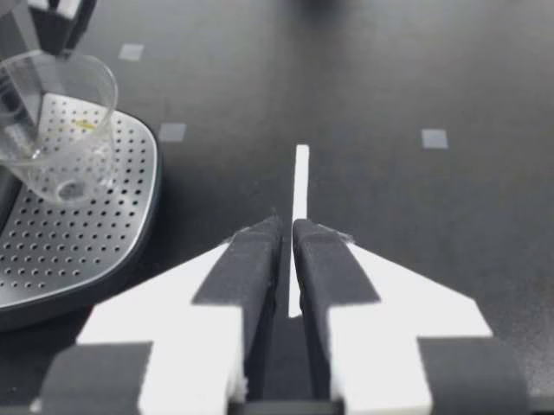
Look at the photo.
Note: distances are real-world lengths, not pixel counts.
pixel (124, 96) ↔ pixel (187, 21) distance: 108 millimetres
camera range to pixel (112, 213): 371 millimetres
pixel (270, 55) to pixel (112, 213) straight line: 216 millimetres
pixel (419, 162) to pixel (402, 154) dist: 15 millimetres
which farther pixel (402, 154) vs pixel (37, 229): pixel (402, 154)
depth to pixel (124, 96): 471 millimetres
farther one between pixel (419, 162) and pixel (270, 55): pixel (270, 55)
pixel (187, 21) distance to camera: 525 millimetres
